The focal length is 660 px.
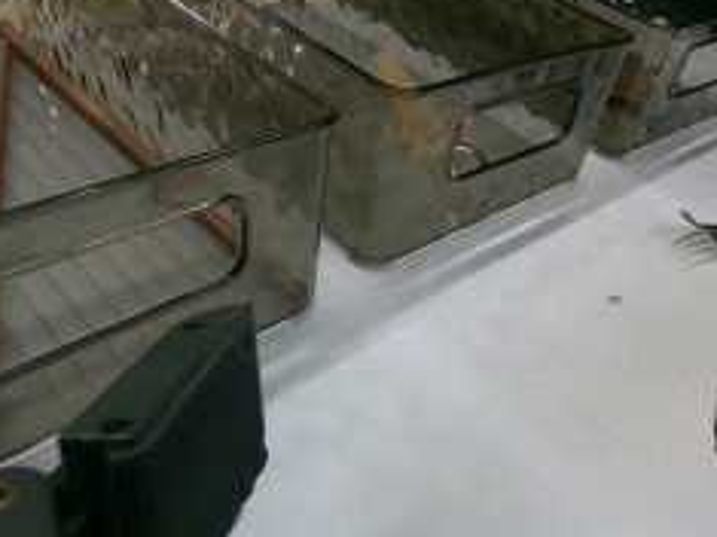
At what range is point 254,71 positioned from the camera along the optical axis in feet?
0.731

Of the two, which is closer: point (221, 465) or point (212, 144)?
point (221, 465)

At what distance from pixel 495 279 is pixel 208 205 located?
0.133 metres

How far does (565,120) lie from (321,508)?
22.8cm

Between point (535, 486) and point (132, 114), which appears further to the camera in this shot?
point (132, 114)

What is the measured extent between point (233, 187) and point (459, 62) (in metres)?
0.247

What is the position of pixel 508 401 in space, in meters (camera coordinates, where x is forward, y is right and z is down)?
(0.221, 0.051, 0.046)

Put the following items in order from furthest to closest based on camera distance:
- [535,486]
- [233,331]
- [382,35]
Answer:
1. [382,35]
2. [535,486]
3. [233,331]

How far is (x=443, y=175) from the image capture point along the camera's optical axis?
25.8cm

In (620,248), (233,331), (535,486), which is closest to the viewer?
(233,331)

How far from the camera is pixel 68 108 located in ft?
1.083

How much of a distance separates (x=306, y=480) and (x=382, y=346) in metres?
0.060

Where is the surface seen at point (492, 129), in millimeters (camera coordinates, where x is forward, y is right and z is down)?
(367, 76, -77)

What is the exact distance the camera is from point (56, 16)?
334mm

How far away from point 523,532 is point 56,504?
0.491ft

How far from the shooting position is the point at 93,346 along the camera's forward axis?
0.184m

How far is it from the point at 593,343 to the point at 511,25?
0.188 metres

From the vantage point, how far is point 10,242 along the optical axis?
15.0 centimetres

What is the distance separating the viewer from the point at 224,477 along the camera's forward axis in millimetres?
88

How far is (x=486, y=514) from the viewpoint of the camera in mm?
187

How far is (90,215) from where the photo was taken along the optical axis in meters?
0.158

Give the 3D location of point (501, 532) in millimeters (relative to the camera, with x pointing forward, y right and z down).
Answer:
(183, 41, 76)

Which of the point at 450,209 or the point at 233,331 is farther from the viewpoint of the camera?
the point at 450,209
